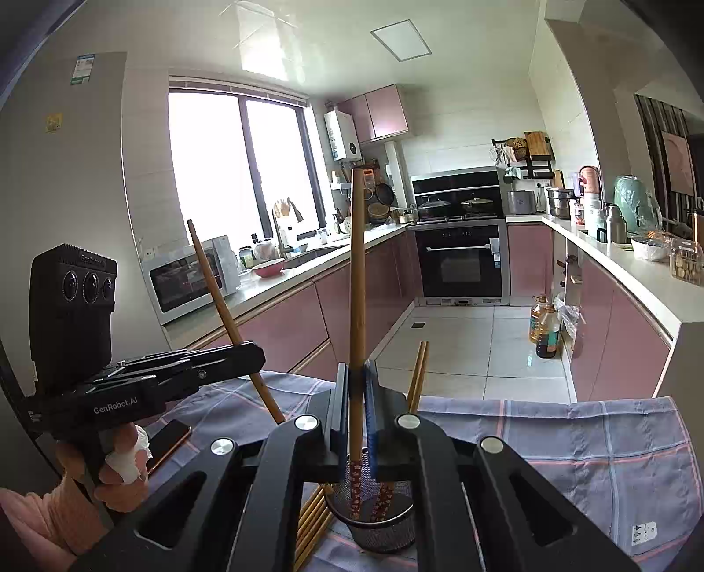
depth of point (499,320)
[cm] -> roughly 198.9 centimeters
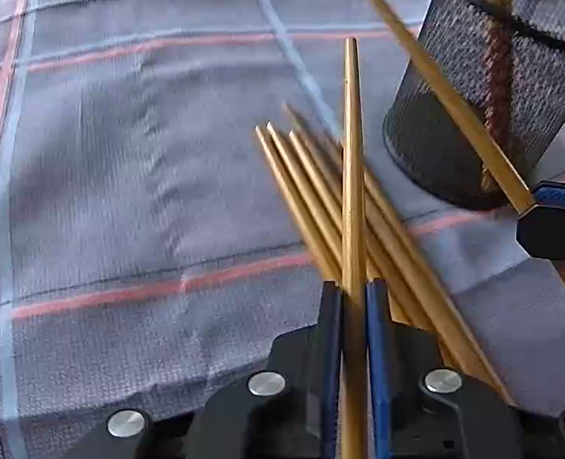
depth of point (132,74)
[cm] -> roughly 22.7 centimeters
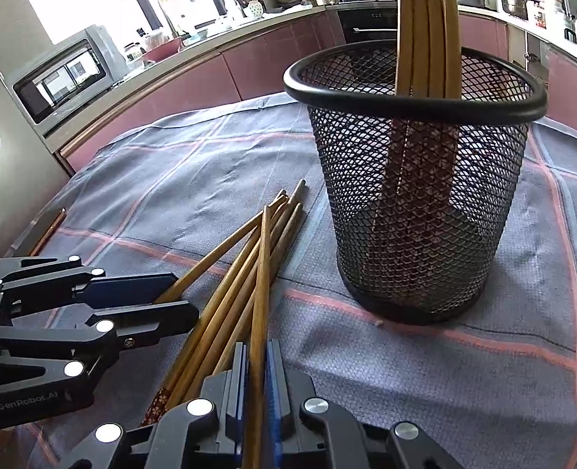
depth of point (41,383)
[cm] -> roughly 5.9 centimeters
